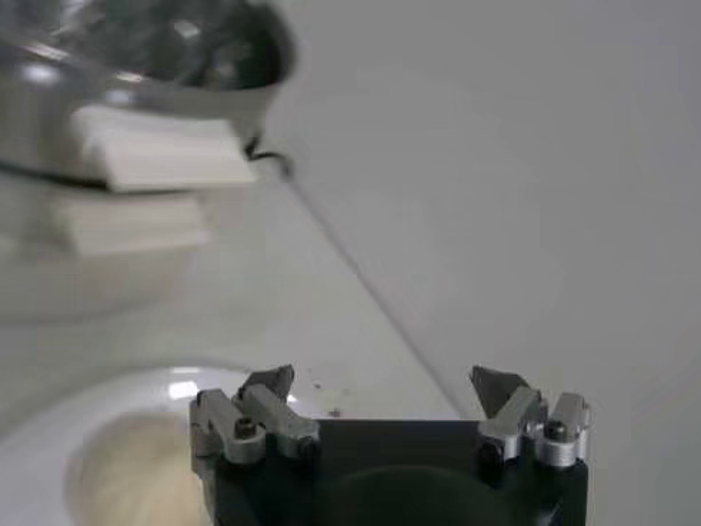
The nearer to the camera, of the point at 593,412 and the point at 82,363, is the point at 82,363.
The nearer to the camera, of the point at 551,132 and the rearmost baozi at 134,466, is the rearmost baozi at 134,466.
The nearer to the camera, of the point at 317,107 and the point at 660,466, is the point at 660,466.
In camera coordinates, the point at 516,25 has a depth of 44 centimeters.
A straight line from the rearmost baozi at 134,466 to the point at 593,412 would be 39 centimeters long.
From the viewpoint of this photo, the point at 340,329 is 41 centimeters away.
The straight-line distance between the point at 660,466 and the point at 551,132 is 31 centimeters.
